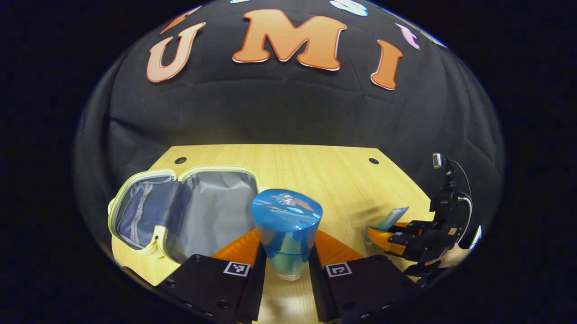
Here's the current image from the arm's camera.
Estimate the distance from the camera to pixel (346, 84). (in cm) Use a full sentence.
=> The camera is separated from pixel (346, 84) by 45 cm.
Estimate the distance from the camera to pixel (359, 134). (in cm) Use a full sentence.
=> The camera is separated from pixel (359, 134) by 64 cm.
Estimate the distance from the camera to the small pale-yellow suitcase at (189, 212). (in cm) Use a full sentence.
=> The camera is separated from the small pale-yellow suitcase at (189, 212) by 29 cm.
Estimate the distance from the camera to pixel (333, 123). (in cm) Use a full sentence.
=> The camera is separated from pixel (333, 123) by 58 cm.
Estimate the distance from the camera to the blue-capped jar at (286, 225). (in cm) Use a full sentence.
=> The camera is separated from the blue-capped jar at (286, 225) by 7 cm.
